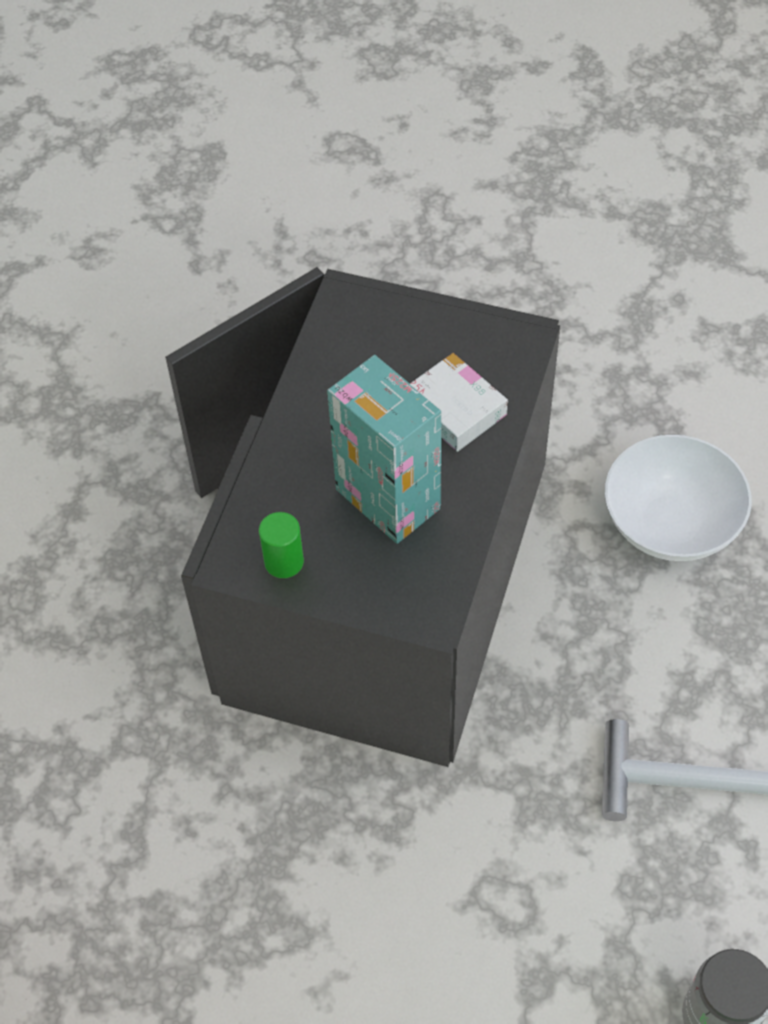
- Need depth of point [537, 563] from the camera.
- 192 centimeters
- depth of the box seen at [386, 448]
- 149 centimeters
- How far would I have to move to get from point [555, 417] to the box seen at [386, 448] in a straight line?
- 59 centimeters
- What is the depth value of the jar seen at [728, 990]?
- 153 centimeters
- Does the hammer seen at [662, 774] lie beyond 100 centimeters of the camera? Yes or no?
- yes
- How much is the distance from the cylinder seen at [281, 544] to the hammer seen at [662, 774]?
- 52 centimeters
- Of the two, point [555, 417] and the cylinder seen at [281, 544], which one is farther back?
- point [555, 417]
- Which object, point [674, 238] or point [723, 546], has more distance to the camera?
- point [674, 238]
